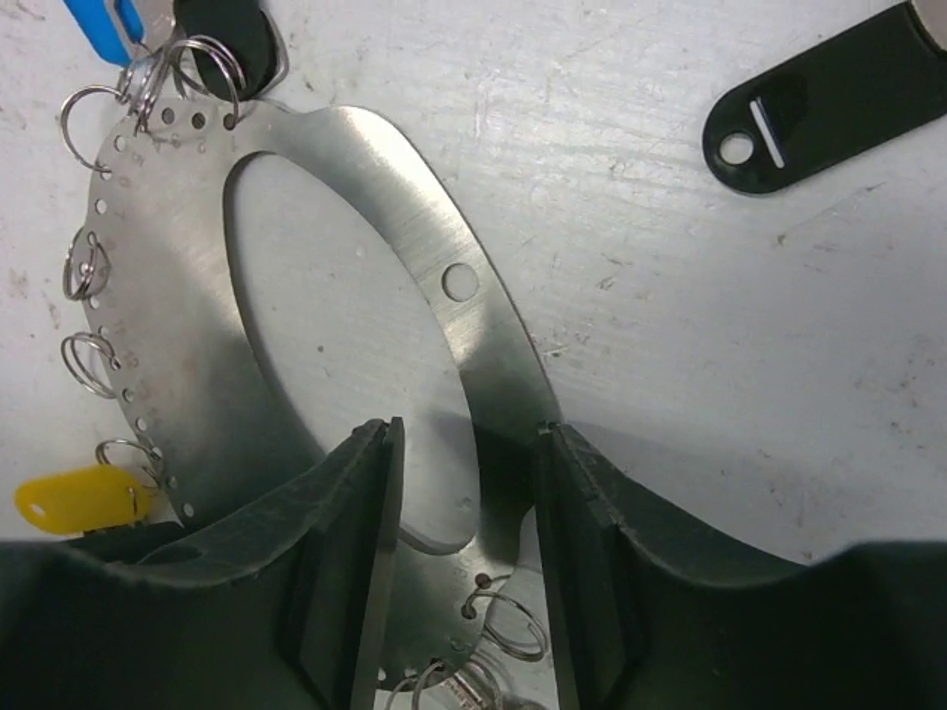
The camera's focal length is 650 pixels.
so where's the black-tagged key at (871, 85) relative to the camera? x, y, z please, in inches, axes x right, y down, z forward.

[2.8, -2.0, 4.6]

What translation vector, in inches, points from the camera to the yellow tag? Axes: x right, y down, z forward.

[-4.7, 1.7, 7.4]

